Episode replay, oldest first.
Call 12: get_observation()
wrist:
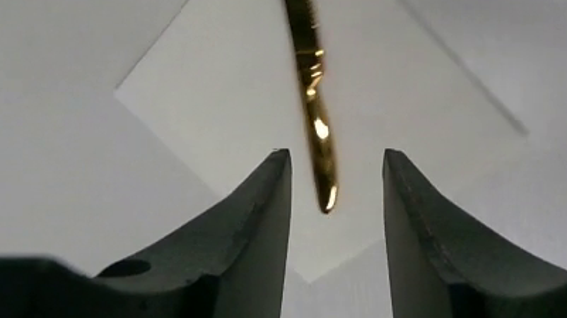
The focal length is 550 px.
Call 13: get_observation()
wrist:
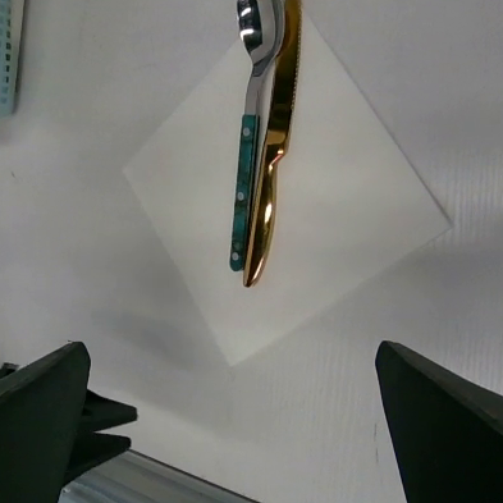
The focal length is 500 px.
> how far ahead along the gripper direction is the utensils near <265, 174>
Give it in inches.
About 8.4 inches.
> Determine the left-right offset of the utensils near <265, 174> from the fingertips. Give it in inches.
Roughly 0.9 inches to the right for the utensils near <265, 174>.
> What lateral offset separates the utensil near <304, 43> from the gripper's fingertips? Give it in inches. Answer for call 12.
Maybe 0.8 inches to the left.
